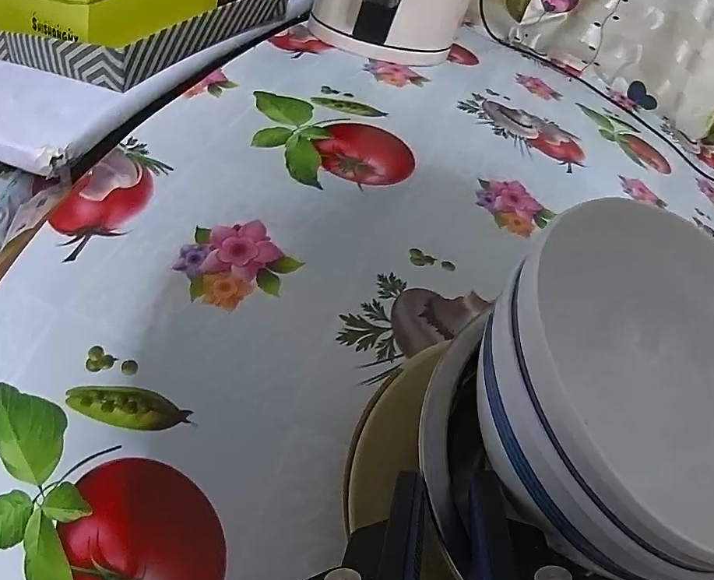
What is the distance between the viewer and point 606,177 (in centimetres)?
37.0

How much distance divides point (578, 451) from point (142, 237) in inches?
8.52

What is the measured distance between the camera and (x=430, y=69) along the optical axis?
0.413m

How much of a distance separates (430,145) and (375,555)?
28.9cm

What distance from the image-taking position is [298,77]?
34.9cm

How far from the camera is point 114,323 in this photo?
0.194 meters

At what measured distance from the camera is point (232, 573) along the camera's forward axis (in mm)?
143

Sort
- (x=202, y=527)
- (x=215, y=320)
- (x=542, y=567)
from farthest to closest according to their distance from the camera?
(x=215, y=320) > (x=202, y=527) > (x=542, y=567)

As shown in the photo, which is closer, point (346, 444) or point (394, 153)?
point (346, 444)

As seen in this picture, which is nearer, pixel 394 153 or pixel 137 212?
pixel 137 212

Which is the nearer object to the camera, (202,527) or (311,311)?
(202,527)

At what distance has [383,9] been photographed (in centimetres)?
36.0

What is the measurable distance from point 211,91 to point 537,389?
0.310 metres

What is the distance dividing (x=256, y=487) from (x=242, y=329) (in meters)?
0.069

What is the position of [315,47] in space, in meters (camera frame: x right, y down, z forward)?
(-0.045, -0.218, 0.393)

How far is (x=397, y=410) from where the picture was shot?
0.158 meters

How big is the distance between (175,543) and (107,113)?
11.02 inches

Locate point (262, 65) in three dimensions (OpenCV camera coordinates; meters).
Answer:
(-0.081, -0.180, 0.351)

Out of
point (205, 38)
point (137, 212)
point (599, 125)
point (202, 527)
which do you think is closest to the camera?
point (202, 527)

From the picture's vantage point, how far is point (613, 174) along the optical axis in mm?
380

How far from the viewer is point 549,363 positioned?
91 mm

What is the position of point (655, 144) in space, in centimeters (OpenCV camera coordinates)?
(34.3, -19.0, 47.6)

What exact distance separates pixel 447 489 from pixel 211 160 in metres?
0.229
